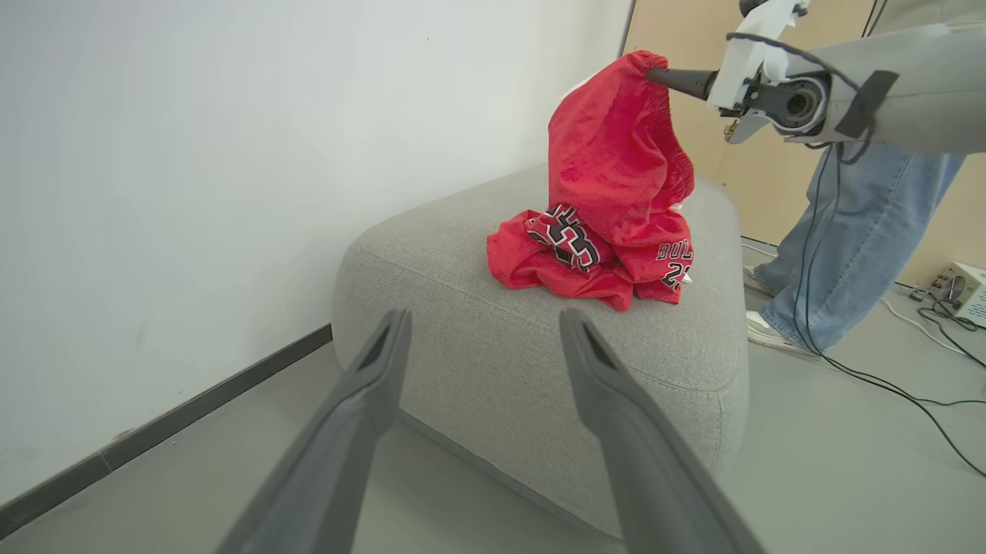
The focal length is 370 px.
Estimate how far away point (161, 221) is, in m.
0.499
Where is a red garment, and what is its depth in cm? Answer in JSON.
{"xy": [601, 248], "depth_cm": 43.2}
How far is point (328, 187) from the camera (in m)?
0.710
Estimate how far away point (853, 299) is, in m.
0.866
